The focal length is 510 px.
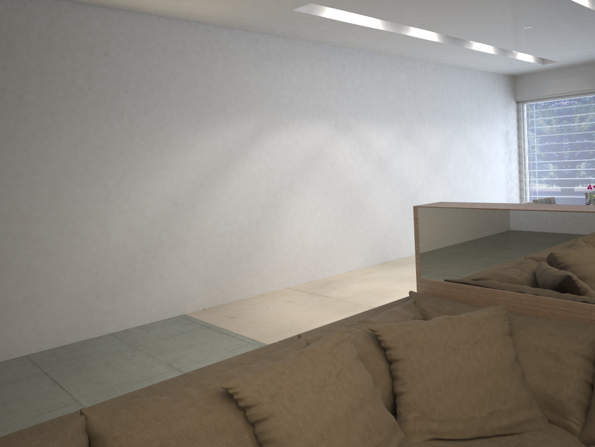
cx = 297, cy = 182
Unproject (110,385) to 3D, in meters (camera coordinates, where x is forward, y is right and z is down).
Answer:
(2.97, -1.08, 1.17)

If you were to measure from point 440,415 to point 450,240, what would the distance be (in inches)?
33.0

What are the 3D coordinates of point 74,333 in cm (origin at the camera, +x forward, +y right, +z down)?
(378, -164, 110)

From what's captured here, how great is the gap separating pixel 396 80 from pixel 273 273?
2924 millimetres

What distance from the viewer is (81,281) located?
3816mm

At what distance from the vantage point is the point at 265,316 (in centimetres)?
420

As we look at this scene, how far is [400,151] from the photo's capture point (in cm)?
640

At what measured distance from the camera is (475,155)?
25.0ft

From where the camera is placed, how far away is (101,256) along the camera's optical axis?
3914 millimetres

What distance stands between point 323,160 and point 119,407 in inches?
173

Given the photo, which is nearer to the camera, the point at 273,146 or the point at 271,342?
the point at 271,342

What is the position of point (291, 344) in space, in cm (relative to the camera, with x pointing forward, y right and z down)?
(170, -2, 53)

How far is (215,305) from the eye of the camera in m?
4.59

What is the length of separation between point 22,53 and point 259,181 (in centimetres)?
224

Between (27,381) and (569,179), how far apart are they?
7.80 metres

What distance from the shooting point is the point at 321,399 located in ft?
4.34

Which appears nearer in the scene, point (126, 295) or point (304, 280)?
point (126, 295)

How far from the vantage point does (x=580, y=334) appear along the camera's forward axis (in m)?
1.61

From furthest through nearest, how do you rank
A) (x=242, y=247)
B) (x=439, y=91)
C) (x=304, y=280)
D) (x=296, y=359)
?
1. (x=439, y=91)
2. (x=304, y=280)
3. (x=242, y=247)
4. (x=296, y=359)

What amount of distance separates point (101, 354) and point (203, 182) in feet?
5.34

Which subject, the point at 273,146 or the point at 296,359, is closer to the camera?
the point at 296,359

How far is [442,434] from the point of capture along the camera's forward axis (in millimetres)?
1479

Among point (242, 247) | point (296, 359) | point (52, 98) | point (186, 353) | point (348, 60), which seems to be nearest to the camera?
point (296, 359)
